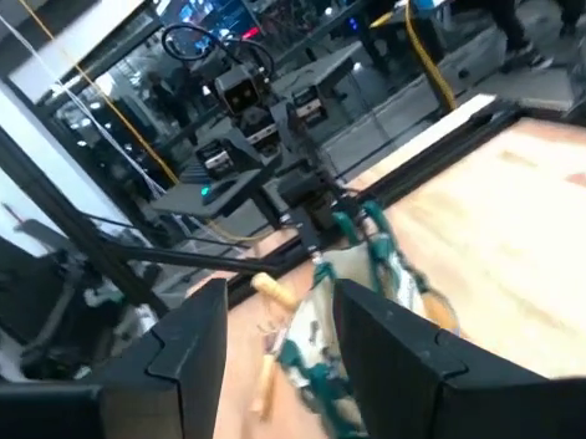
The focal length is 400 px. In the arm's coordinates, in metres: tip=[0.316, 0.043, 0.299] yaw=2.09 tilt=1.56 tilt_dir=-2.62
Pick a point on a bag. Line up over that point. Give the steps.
Bag: pixel (370, 263)
Going straight down, the gripper lands: below the picture
Gap right in the picture ≈ 0.013 m
Gap up in the picture ≈ 0.254 m
Picture right, in the arm's axes = (cos(yaw), sin(yaw)) = (cos(2.09), sin(2.09)) = (-0.496, 0.868)
Picture up, in the arm's axes = (-sin(yaw), cos(yaw)) = (-0.868, -0.496)
Move = gap right × picture right + gap up × picture up = 0.013 × (-0.496, 0.868) + 0.254 × (-0.868, -0.496) = (-0.227, -0.115) m
New position = tip + move = (0.316, 0.043) + (-0.227, -0.115) = (0.089, -0.072) m
Length of the move = √((-0.227)² + (-0.115)²) = 0.254 m
Already lined up (within 0.02 m)? 0.254 ≥ 0.02, so no
